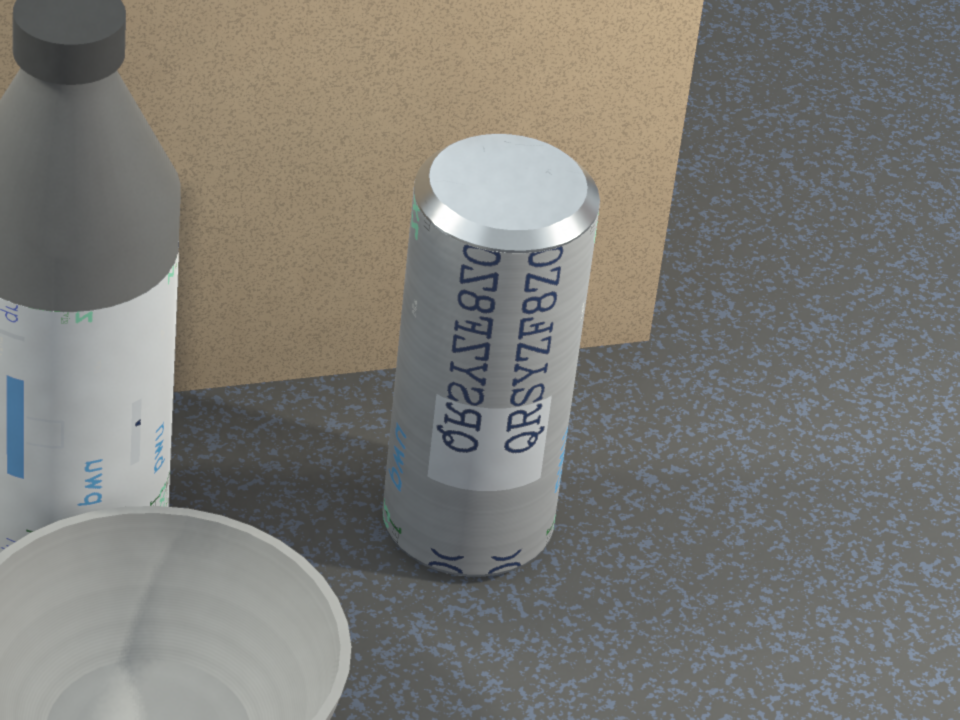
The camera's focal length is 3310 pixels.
camera range to point [582, 353]: 43.0 inches
camera range to the can at pixel [487, 352]: 37.1 inches
spatial distance the can at pixel [487, 352] to the bottle at pixel [82, 276]: 4.8 inches
